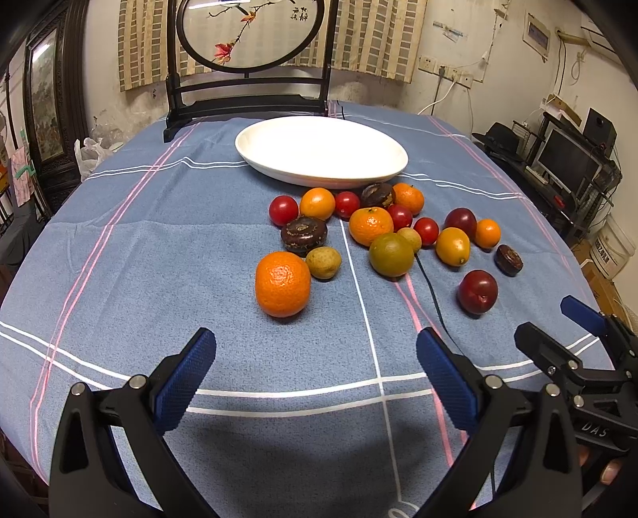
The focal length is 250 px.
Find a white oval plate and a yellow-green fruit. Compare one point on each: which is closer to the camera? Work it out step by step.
White oval plate: pixel (304, 150), depth: about 36.5 cm
Yellow-green fruit: pixel (324, 259), depth: about 19.3 cm
Depths: 19.3 < 36.5
Answer: yellow-green fruit
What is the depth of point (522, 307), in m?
0.198
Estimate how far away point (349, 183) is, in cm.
26.1
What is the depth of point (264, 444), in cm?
11.5
